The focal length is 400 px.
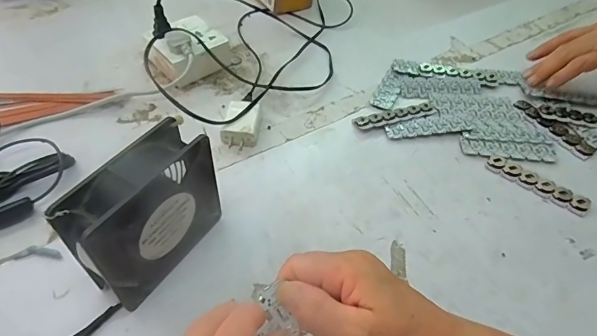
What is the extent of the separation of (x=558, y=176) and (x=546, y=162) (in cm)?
2.2

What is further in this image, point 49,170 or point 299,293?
point 49,170

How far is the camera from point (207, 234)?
38.9 cm

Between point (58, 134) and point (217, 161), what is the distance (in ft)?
0.621

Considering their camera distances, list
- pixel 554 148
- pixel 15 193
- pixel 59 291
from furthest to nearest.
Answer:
pixel 554 148 > pixel 15 193 > pixel 59 291

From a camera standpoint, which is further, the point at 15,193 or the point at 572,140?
the point at 572,140

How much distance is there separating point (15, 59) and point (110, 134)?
0.734 ft

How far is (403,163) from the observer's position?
45.7 cm

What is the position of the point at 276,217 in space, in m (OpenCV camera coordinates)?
(-0.022, 0.050, 0.401)

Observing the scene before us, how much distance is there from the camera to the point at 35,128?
1.515 ft

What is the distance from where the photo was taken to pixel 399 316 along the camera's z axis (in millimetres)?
235

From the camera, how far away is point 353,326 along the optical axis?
233 mm

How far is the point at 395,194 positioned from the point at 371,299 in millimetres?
208

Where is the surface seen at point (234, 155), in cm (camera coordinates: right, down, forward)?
(-7.3, -1.4, 46.0)

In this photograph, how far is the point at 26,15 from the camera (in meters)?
0.621

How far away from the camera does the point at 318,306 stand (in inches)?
9.63

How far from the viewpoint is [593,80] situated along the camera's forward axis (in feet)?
1.652

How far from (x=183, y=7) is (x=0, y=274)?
18.89 inches

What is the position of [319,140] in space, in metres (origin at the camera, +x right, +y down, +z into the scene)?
(0.025, -0.033, 0.481)

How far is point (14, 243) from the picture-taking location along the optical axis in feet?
1.212

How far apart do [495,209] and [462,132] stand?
0.110m

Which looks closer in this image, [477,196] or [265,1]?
[477,196]

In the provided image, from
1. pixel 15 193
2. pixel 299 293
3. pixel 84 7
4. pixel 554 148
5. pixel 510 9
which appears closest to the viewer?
pixel 299 293
